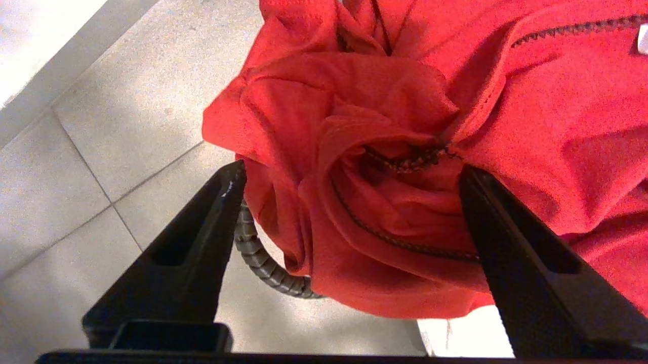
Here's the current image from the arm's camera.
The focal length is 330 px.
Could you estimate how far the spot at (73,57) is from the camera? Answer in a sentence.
The spot at (73,57) sits 669 mm from the camera.
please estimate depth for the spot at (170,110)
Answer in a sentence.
Seen from the camera, the spot at (170,110) lies at a depth of 663 mm.
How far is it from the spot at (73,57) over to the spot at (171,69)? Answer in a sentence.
The estimated distance from the spot at (171,69) to the spot at (73,57) is 216 mm.
